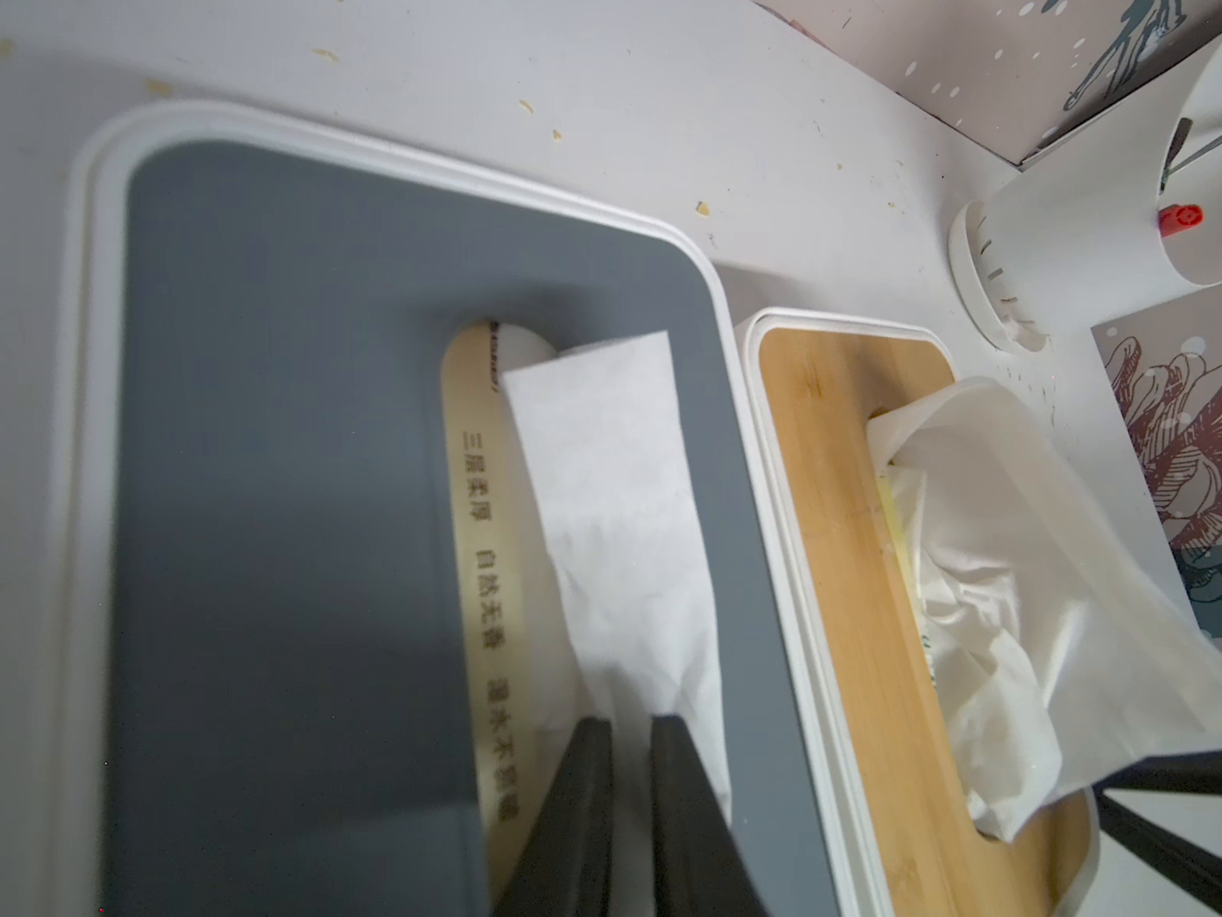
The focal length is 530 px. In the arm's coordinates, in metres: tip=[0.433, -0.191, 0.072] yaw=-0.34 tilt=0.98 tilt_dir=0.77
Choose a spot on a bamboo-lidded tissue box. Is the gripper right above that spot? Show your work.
Bamboo-lidded tissue box: at (826, 485)
Spot straight below the gripper: (634, 737)
Error right in the image ≈ 0.067 m
Error up in the image ≈ 0.056 m
Image right, in the arm's axes = (cos(yaw), sin(yaw)) = (cos(-0.34), sin(-0.34)) = (0.943, -0.333)
Image up, in the arm's axes = (-sin(yaw), cos(yaw)) = (0.333, 0.943)
Move = error right · image right + error up · image up = 0.067 · (0.943, -0.333) + 0.056 · (0.333, 0.943) = (0.082, 0.030) m
Goal = tip + move = (0.433, -0.191) + (0.082, 0.030) = (0.515, -0.161) m
Distance to move = √(0.082² + 0.030²) = 0.087 m
Lined up (within 0.02 m)? 0.087 ≥ 0.02, so no
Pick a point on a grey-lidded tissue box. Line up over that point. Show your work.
Grey-lidded tissue box: at (257, 470)
Spot straight below the gripper: (634, 737)
Error right in the image ≈ -0.065 m
Error up in the image ≈ 0.040 m
Image right, in the arm's axes = (cos(yaw), sin(yaw)) = (cos(-0.34), sin(-0.34)) = (0.943, -0.333)
Image up, in the arm's axes = (-sin(yaw), cos(yaw)) = (0.333, 0.943)
Move = error right · image right + error up · image up = -0.065 · (0.943, -0.333) + 0.040 · (0.333, 0.943) = (-0.048, 0.059) m
Goal = tip + move = (0.433, -0.191) + (-0.048, 0.059) = (0.385, -0.132) m
Distance to move = √((-0.048)² + 0.059²) = 0.076 m
Lined up before the move (within 0.02 m)? 0.076 ≥ 0.02, so no
